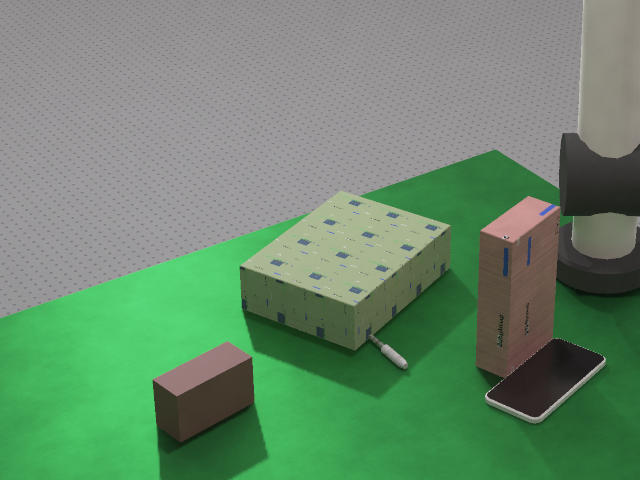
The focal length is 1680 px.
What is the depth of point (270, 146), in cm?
396.2
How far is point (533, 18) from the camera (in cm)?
456.9
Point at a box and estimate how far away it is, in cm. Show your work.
Location: (516, 285)
Edges: (511, 372), (521, 201)
Apparent size = √((521 - 511)² + (372 - 201)²) = 171 px
True size ≈ 19.2 cm
Distance from the camera = focal length · true size / apparent size = 1680 · 19.2 / 171 = 188.6 cm
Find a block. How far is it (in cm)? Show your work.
Location: (203, 391)
Edges: (156, 416), (252, 366)
Apparent size = √((252 - 156)² + (416 - 366)²) = 108 px
True size ≈ 11.5 cm
Distance from the camera = focal length · true size / apparent size = 1680 · 11.5 / 108 = 178.9 cm
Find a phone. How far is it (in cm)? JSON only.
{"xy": [545, 380], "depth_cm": 184.3}
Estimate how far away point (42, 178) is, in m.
3.852
